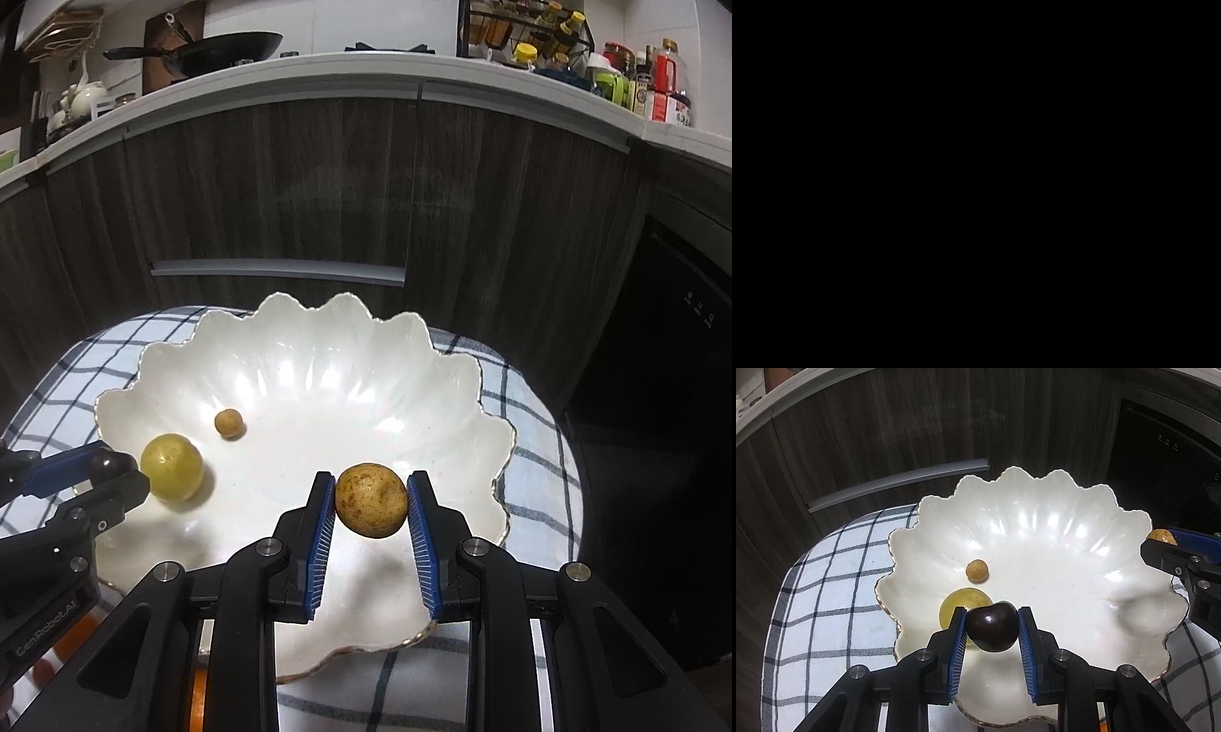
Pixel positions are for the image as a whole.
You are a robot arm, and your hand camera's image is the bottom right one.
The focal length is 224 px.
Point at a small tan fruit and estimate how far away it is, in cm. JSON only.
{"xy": [976, 571], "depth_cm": 22.7}
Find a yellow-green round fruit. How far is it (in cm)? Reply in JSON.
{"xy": [958, 600], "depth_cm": 17.1}
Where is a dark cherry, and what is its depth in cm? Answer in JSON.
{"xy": [993, 631], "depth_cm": 10.8}
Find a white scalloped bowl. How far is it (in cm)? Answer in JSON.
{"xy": [1067, 534], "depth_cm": 27.4}
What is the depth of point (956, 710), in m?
0.154
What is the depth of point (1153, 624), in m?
0.156
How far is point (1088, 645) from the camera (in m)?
0.181
